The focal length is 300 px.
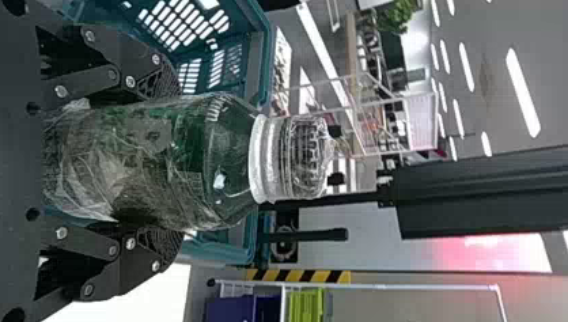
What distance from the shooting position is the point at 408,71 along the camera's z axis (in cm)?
976.9

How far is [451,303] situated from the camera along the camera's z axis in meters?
1.64

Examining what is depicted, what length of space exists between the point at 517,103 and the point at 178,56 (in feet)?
15.74

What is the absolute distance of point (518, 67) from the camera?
375.7 centimetres

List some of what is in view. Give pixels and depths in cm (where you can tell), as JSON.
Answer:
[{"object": "bottle", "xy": [200, 162]}, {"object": "crate", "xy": [258, 65], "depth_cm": 53.3}]

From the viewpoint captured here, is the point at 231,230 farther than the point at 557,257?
No

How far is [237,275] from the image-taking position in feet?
7.33

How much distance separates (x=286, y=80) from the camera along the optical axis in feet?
11.81

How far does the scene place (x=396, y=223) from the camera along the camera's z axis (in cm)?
202.1

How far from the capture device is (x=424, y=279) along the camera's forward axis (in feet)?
5.82

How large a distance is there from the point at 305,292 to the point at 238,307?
386mm

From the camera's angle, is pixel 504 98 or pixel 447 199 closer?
pixel 447 199

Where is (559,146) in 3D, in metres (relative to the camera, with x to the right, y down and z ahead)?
(1.137, -0.062, 1.188)

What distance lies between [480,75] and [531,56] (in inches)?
82.81

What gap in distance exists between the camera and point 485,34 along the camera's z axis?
484.3 cm

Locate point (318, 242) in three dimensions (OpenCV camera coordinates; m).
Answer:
(0.257, 0.606, 2.190)

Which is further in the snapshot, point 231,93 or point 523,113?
point 523,113

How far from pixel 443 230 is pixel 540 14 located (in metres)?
3.40
